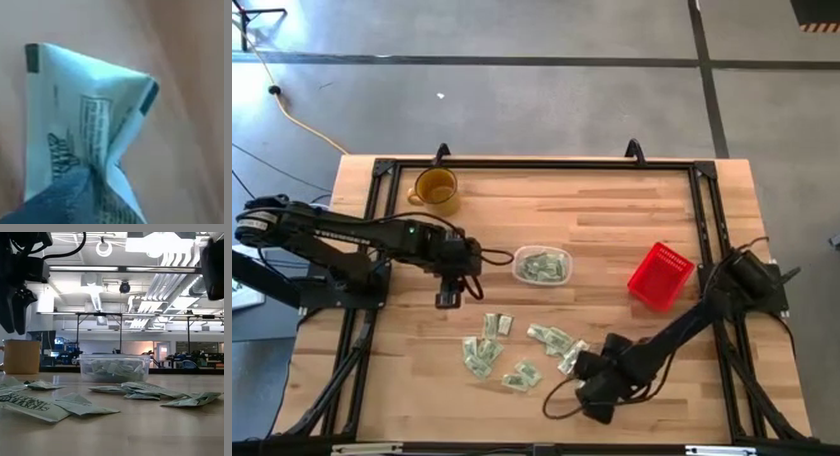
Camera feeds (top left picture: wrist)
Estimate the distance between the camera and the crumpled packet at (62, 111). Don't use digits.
Ten centimetres
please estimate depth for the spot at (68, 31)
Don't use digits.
Ten centimetres
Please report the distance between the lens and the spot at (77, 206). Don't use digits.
Nine centimetres
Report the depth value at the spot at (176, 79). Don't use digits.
Ten centimetres
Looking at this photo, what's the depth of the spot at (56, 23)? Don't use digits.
Ten centimetres
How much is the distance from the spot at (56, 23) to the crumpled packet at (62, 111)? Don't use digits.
Two centimetres
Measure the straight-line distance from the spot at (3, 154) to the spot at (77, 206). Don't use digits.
Three centimetres
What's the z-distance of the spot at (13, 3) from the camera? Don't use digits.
Ten centimetres
